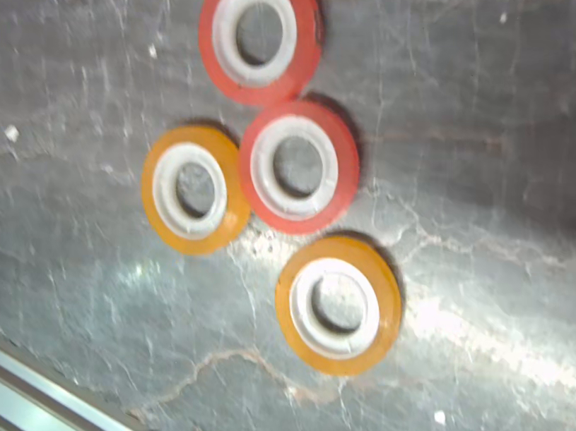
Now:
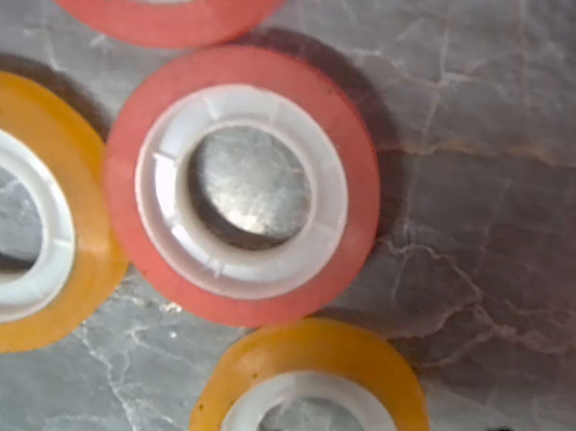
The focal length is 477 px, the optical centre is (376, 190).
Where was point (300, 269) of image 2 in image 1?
[319, 203]
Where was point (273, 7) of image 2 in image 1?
[304, 81]
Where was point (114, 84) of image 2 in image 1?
[243, 125]
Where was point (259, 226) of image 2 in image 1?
[304, 187]
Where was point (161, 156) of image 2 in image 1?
[261, 153]
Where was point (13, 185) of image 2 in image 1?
[205, 176]
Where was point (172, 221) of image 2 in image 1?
[265, 184]
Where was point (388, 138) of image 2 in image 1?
[360, 136]
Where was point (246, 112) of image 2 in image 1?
[294, 128]
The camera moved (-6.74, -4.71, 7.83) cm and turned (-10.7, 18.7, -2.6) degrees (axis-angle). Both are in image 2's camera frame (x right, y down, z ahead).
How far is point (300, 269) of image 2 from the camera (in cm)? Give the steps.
In image 1: (319, 203)
Lens distortion: small
With the camera's turn undone = (319, 203) rotated by (10.7, -18.7, 2.6) degrees = (147, 102)
Shift in y = 102 - 269 = -167 px
Pixels from centre = 102 - 190 = -88 px
Depth = (focal length * move down - pixels from centre * move ahead) / shift = (477 * (-4.71) - (-88) * 7.83) / (-167) = (-2246.67 - (-689.04)) / (-167) = -1557.63 / (-167) = 9.3 cm
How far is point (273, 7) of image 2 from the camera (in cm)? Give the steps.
In image 1: (304, 81)
Lens distortion: small, but non-square pixels can throw off triangulation
Estimated depth ≈ 8.4 cm
